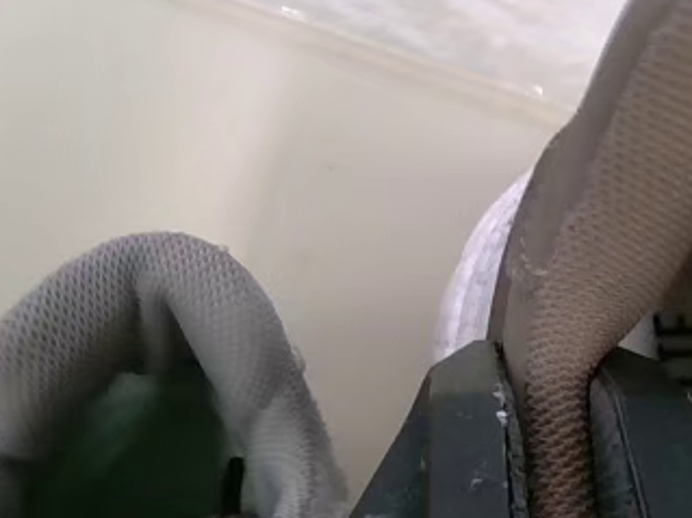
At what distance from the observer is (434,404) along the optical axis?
0.248 ft

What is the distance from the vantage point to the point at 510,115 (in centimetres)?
21.4

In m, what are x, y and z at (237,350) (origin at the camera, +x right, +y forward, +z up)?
(-0.013, 0.106, -0.011)

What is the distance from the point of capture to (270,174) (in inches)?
7.86

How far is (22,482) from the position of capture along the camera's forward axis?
11.4 cm

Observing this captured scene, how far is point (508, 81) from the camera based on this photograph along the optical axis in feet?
0.72

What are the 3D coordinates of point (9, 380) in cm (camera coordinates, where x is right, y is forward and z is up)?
(-3.9, 10.6, -1.5)

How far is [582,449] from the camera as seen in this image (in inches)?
2.89

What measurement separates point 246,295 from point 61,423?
0.03 metres

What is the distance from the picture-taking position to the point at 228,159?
0.659 feet

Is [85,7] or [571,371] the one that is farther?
[85,7]

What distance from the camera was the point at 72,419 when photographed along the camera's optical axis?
11.3 centimetres

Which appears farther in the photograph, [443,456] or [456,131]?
[456,131]

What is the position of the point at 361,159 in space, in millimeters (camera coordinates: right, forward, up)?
(4, 204, 23)

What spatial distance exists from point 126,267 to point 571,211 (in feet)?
0.19

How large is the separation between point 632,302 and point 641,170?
1.2 cm

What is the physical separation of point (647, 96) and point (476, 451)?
0.115 feet

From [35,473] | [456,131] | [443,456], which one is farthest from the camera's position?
[456,131]

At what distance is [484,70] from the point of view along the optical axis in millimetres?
221

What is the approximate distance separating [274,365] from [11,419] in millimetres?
31

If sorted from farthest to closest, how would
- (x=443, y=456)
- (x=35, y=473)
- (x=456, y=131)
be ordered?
(x=456, y=131), (x=35, y=473), (x=443, y=456)

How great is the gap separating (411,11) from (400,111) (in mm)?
34

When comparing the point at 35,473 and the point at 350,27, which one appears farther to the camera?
the point at 350,27
